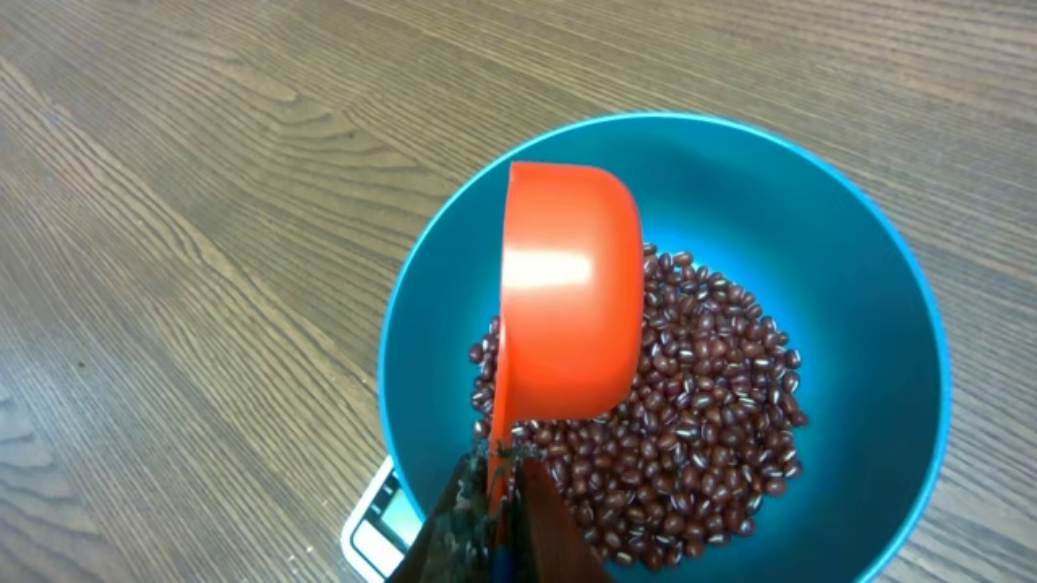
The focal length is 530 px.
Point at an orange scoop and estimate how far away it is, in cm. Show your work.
Location: (571, 277)
Edge pixels: (501, 334), (639, 343)
Size in the image = √((639 - 501)² + (343 - 334)²) = 138 px
True size ≈ 2.8 cm
Distance from the camera = focal length × true size / size in the image = 530 × 2.8 / 138 = 10.8 cm
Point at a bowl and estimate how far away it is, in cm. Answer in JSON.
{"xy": [747, 201], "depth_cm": 19.4}
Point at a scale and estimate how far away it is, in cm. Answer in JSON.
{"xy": [383, 523], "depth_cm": 24.3}
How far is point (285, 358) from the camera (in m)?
0.308
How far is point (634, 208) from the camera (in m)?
0.114
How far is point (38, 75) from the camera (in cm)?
48.8
